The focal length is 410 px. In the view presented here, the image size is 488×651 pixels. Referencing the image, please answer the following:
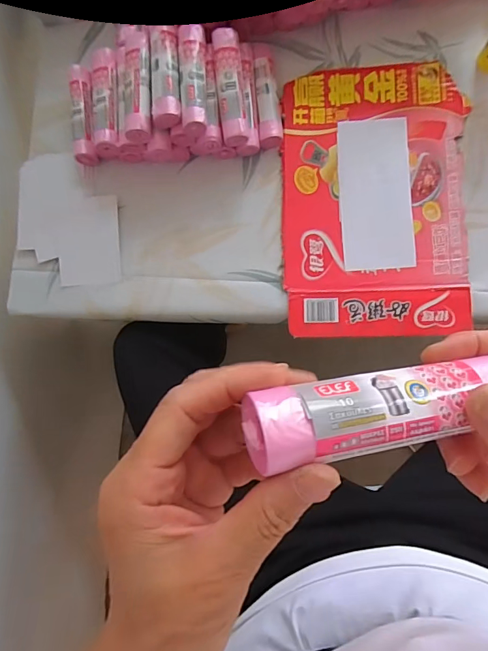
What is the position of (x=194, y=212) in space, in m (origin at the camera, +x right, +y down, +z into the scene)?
(-0.061, -0.138, 0.494)

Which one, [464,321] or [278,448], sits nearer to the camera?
[278,448]

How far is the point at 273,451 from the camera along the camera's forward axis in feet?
0.459

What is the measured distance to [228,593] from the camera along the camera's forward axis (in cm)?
14.3

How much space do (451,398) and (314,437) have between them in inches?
2.44

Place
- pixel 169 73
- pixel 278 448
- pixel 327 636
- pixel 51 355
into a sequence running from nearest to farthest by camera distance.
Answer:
pixel 278 448, pixel 327 636, pixel 169 73, pixel 51 355

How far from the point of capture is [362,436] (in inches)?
5.84

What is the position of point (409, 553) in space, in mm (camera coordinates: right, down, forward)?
(130, 179, 320)

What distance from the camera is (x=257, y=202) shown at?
48.6 centimetres

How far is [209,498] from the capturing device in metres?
0.182

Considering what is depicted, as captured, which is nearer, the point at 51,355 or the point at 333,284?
the point at 333,284

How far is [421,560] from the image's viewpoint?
1.021 ft

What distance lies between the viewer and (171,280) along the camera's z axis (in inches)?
18.97

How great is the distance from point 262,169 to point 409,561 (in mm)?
420

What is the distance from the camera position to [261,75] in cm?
47.0

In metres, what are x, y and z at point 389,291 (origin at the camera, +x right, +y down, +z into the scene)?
(0.162, -0.038, 0.454)

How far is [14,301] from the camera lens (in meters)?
0.498

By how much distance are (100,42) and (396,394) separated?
0.586m

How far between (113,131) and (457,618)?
54.0 cm

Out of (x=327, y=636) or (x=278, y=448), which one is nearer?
(x=278, y=448)

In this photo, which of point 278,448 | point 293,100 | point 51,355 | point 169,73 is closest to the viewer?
point 278,448

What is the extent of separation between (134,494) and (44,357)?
59.7 centimetres

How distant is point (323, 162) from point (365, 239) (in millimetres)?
104
